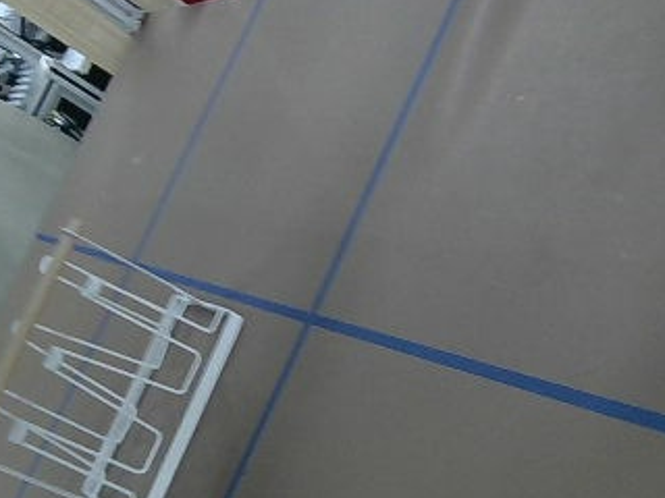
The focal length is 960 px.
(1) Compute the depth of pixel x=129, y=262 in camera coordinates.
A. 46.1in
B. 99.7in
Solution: A
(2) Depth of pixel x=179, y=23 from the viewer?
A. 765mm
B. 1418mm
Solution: B
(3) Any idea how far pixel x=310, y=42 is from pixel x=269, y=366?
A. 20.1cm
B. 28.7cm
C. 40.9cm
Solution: C
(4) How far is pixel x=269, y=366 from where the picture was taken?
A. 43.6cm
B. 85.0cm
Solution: B
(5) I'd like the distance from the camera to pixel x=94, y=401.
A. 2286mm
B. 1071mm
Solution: B
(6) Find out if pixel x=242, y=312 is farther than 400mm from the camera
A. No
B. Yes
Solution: B
